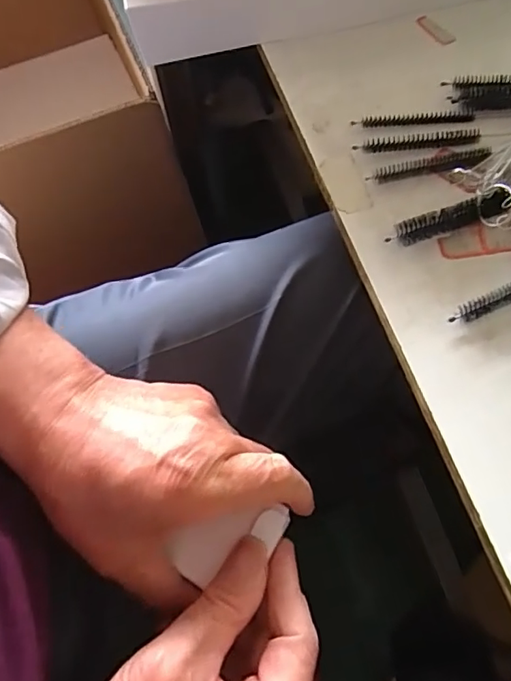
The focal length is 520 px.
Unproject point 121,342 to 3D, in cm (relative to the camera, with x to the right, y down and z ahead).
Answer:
(-8.7, -0.4, 36.4)

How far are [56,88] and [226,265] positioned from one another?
871mm

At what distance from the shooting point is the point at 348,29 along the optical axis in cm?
36.9

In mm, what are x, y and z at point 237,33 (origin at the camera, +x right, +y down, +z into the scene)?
(-12, -232, 360)

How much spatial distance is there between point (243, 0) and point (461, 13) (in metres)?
0.175

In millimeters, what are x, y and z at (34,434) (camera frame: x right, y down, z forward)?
(-101, 39, 267)

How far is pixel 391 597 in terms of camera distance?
0.725 m

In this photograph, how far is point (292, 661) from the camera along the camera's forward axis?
25.2cm

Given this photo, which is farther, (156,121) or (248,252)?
(156,121)

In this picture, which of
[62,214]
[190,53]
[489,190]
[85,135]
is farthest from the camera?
[62,214]

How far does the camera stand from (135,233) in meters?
0.606

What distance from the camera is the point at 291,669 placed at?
9.83 inches

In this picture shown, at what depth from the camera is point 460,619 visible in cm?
70.9

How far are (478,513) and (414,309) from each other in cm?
10.8

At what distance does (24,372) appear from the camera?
274 mm

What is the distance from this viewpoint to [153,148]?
51.8 centimetres

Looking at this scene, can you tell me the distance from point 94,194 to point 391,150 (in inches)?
13.73

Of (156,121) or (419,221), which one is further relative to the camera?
(156,121)

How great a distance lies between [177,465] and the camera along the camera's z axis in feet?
0.827

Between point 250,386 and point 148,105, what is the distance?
0.289 meters

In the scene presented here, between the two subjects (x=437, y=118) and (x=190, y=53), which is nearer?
(x=437, y=118)

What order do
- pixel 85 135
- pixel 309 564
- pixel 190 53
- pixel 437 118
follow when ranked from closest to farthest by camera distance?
pixel 437 118, pixel 190 53, pixel 85 135, pixel 309 564

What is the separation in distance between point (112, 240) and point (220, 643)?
1.496 feet
